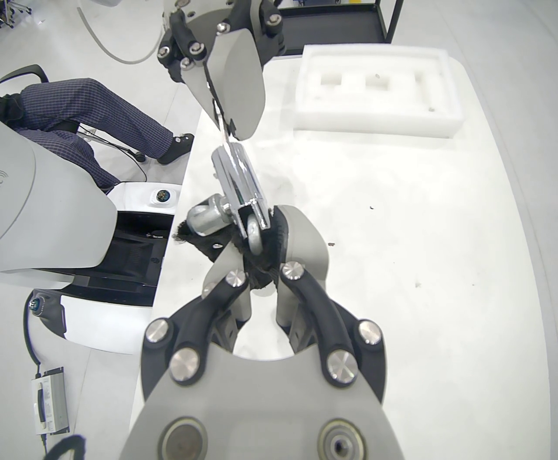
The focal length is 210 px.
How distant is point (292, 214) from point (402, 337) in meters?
0.289

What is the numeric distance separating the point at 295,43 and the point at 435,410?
3.986 feet

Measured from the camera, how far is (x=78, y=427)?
814 millimetres

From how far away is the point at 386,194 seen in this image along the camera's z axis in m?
0.349

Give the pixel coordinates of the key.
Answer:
(222, 127)

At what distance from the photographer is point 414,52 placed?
38.5 cm

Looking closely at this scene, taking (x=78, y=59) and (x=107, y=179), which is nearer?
(x=107, y=179)

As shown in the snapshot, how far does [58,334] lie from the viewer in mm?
640

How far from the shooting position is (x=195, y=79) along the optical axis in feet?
0.392

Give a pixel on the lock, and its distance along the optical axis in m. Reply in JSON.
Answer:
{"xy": [238, 182], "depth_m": 0.106}

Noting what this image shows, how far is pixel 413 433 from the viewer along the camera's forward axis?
235mm

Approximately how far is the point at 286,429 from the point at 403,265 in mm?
329

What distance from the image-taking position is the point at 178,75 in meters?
0.139

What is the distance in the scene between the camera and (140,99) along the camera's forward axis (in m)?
1.526

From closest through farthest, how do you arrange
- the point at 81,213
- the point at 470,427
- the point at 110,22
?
the point at 470,427 → the point at 81,213 → the point at 110,22

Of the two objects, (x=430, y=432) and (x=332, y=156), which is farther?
(x=332, y=156)

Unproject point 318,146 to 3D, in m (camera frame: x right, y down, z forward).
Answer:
(0.096, -0.149, 0.402)

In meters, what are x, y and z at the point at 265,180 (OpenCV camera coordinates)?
(-0.007, -0.081, 0.396)

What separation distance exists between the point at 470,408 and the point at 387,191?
0.325 metres
